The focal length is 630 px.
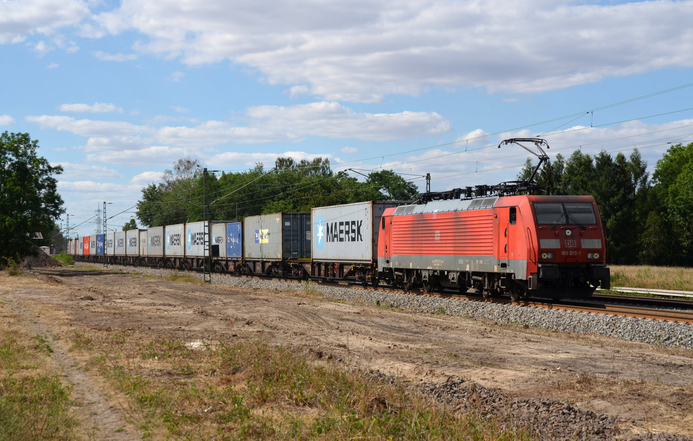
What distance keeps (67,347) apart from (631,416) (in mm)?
10801

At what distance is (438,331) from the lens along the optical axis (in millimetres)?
15562

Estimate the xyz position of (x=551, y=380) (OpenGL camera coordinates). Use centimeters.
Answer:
(319, -248, -978)

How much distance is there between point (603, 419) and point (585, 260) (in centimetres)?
1222

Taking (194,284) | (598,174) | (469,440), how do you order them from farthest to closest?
(598,174) → (194,284) → (469,440)

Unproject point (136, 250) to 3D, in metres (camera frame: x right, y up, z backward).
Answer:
(-23.17, -3.34, -69.25)

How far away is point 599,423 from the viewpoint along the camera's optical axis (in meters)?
7.35

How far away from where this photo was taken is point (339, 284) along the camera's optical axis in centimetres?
3108

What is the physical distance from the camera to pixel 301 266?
36625 millimetres

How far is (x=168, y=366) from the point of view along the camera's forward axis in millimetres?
11047

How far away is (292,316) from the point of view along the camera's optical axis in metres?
18.2

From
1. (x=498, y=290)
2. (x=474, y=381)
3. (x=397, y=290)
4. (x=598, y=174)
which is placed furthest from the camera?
(x=598, y=174)

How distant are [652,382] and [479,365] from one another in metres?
2.75

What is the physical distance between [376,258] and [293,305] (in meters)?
7.91

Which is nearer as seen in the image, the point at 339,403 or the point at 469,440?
the point at 469,440

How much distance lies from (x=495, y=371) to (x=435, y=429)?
12.5 ft

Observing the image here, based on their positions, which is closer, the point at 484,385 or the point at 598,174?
the point at 484,385

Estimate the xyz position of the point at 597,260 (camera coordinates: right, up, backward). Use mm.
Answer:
(7608, -1199, -19078)

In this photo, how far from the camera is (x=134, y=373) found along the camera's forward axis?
34.2 feet

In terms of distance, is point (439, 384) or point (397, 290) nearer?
point (439, 384)

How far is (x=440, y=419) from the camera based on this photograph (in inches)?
290

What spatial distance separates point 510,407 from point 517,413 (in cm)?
19

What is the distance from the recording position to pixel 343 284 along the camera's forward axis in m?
31.1
